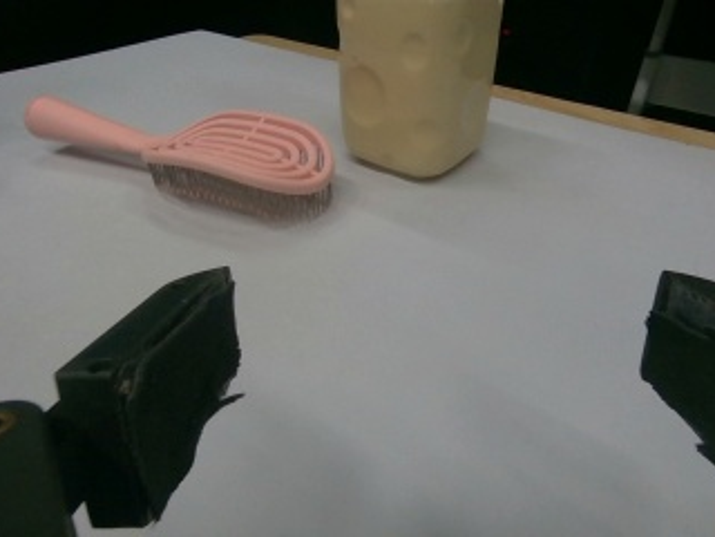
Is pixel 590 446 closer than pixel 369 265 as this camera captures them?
Yes

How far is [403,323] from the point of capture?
0.707 ft

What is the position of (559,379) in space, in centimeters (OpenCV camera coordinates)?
(8.0, 4.4, 18.7)

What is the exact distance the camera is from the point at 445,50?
263 mm

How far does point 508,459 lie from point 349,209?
0.572 ft

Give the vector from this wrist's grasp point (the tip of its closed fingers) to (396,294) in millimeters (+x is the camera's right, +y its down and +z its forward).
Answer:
(2, 6, 119)

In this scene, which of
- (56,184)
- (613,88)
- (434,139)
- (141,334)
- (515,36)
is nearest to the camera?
(141,334)

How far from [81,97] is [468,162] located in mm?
360

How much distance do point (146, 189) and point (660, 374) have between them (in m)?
0.31

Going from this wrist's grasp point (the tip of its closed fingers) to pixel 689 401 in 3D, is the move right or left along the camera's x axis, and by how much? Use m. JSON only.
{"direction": "right", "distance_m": 0.040}

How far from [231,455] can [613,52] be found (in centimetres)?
170.4

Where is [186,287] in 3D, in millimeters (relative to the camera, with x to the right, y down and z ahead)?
(-29, 3, 84)

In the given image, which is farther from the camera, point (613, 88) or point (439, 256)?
point (613, 88)

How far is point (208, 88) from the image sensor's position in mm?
471

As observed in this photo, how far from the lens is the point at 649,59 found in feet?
4.62

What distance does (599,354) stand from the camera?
0.20 metres

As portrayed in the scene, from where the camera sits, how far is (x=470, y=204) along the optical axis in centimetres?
29.4

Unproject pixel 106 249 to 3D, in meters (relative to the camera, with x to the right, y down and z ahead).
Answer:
(-0.133, -0.010, 0.267)

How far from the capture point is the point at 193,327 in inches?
3.01

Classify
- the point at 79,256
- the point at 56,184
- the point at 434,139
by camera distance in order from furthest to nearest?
the point at 56,184, the point at 434,139, the point at 79,256

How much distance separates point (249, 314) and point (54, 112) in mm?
223

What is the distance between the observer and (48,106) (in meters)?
0.34

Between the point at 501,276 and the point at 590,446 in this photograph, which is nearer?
the point at 590,446

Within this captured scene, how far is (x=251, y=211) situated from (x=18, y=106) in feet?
0.97

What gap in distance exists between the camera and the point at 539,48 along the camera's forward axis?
170.0 centimetres

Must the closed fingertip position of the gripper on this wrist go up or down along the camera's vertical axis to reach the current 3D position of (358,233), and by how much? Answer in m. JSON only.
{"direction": "up", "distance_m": 0.026}

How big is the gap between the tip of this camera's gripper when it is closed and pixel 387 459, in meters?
0.08
